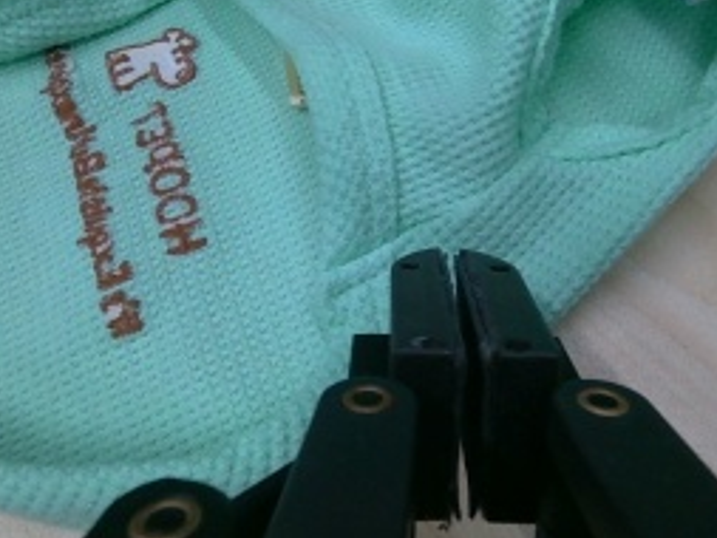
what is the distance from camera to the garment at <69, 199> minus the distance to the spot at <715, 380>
The garment at <69, 199> is farther by 25 mm.

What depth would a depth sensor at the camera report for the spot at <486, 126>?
Roughly 121 mm.

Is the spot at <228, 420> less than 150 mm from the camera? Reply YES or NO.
YES

